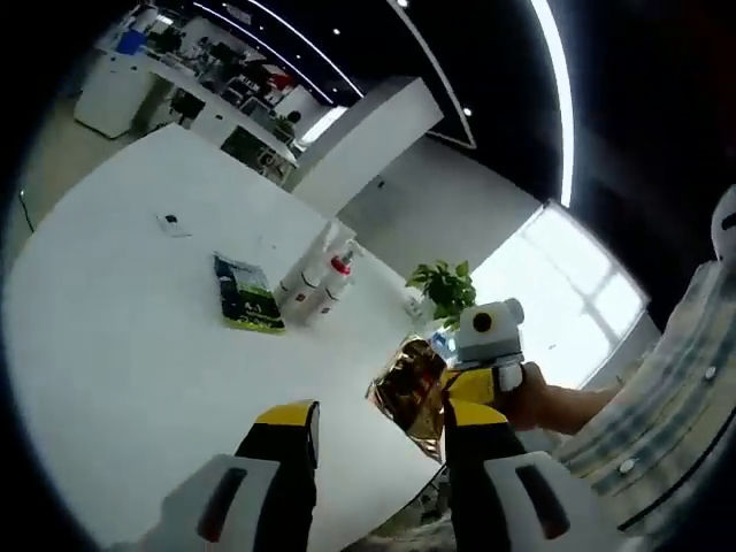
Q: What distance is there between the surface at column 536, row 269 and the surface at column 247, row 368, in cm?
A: 267.1 centimetres
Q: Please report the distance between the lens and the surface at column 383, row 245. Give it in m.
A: 3.175 metres
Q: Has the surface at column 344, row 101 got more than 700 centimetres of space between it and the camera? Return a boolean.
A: false
